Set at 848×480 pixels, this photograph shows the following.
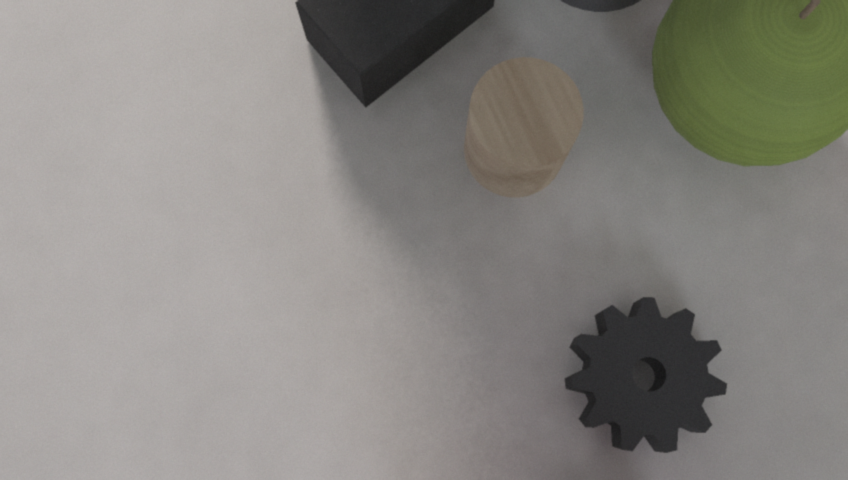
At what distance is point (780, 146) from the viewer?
1.000 feet

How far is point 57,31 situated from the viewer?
0.364 m

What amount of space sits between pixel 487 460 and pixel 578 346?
0.178 ft

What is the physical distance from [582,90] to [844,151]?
106mm

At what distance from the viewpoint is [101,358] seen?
338 millimetres

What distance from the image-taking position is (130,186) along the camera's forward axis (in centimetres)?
35.1

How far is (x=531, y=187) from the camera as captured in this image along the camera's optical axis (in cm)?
33.7

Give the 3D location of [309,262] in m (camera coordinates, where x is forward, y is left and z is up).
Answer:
(0.345, 0.044, -0.009)

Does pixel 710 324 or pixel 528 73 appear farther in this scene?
pixel 710 324

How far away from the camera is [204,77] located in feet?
1.181

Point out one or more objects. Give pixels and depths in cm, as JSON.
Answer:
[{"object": "cylinder", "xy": [521, 126], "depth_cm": 30.9}]

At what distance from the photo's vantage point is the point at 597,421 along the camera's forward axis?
31.6cm

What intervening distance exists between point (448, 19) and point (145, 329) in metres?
0.164

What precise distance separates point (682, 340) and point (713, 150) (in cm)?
6.9

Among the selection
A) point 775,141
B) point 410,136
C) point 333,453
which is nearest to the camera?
point 775,141

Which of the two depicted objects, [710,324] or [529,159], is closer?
[529,159]

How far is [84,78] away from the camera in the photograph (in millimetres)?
360

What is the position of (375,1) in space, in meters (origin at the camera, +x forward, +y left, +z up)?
(0.329, 0.018, 0.087)
